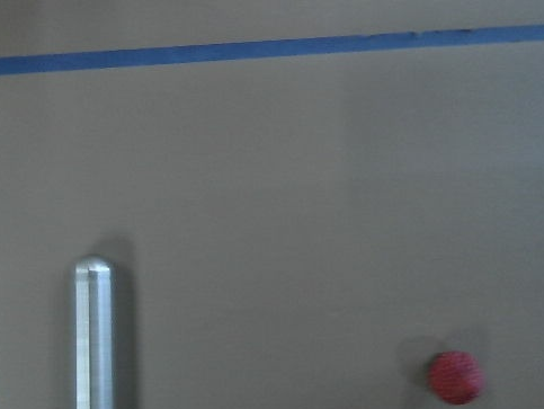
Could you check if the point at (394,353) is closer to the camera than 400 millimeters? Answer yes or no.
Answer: yes
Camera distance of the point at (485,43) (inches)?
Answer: about 13.1 inches
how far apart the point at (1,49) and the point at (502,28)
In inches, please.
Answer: about 11.7 inches
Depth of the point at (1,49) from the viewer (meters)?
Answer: about 0.287 meters
